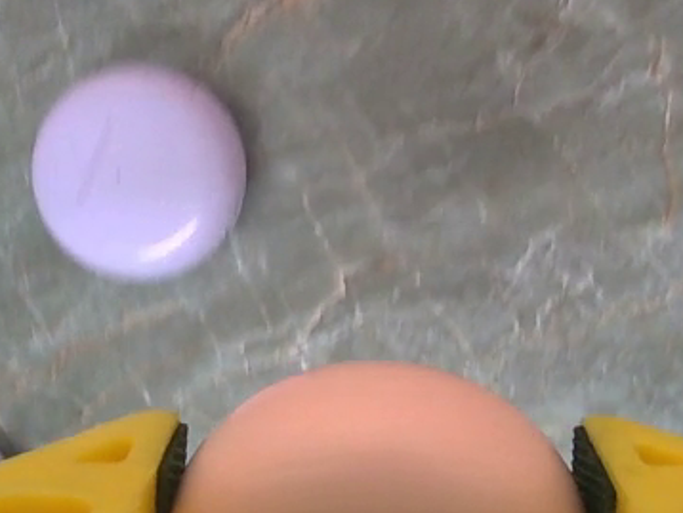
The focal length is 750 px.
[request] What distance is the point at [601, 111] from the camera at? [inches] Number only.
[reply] 6.4
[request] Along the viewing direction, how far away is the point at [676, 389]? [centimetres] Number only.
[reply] 17.1
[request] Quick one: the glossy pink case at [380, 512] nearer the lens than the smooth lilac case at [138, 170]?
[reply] Yes.
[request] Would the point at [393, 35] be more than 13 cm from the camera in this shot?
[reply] Yes.
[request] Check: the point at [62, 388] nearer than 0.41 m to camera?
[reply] Yes.
